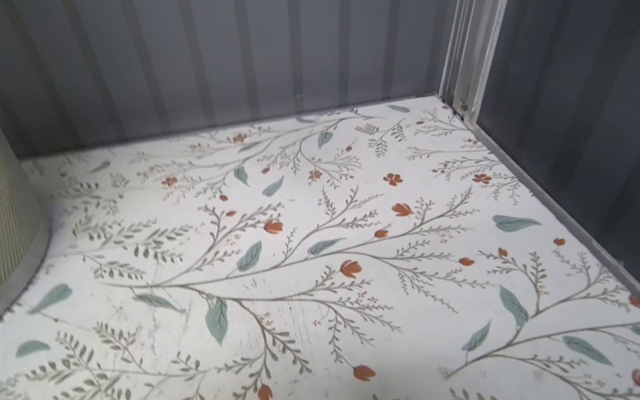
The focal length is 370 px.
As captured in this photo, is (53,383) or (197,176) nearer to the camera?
(53,383)

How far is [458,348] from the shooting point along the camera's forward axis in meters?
0.218

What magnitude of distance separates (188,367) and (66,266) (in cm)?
14.4

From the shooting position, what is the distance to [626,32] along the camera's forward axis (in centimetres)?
30.1

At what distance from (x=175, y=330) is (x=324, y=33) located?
347 mm

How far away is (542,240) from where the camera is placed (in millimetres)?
280

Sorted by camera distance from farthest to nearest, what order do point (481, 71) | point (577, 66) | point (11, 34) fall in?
point (481, 71) → point (11, 34) → point (577, 66)

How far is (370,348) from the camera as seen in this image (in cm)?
21.8

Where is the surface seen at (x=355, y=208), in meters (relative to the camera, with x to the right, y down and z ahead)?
(0.028, 0.008, 0.315)

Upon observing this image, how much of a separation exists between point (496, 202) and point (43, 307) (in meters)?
0.354

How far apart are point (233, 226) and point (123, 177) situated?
0.146 m

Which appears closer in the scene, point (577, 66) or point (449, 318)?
point (449, 318)

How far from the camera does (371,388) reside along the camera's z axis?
200mm

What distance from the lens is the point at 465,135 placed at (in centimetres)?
39.1

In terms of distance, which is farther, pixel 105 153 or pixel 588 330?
pixel 105 153

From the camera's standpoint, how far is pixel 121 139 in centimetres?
45.7

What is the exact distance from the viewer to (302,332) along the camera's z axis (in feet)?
0.742

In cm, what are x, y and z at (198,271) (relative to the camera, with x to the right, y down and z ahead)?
(-9.2, 5.1, 26.6)

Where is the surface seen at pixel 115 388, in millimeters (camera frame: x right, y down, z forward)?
(-121, 104, 199)

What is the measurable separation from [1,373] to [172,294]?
11.2 centimetres

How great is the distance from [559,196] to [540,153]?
0.045 meters

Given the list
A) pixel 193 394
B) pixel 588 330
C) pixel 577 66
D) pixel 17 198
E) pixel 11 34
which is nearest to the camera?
pixel 193 394

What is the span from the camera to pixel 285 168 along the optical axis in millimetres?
362
